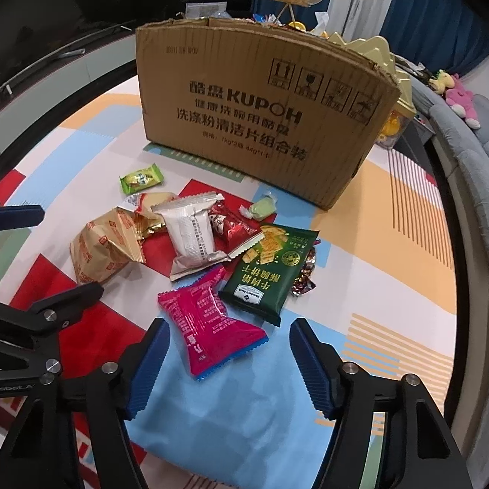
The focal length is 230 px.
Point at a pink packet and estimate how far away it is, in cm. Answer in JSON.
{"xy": [214, 338], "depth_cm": 14.0}
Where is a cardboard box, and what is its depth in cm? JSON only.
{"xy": [292, 109], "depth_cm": 14.8}
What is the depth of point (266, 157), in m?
0.20
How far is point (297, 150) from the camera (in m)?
0.18
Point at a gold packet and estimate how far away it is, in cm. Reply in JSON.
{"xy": [106, 245], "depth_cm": 14.6}
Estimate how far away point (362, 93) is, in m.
0.11
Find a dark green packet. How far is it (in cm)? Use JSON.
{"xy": [258, 286], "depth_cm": 16.3}
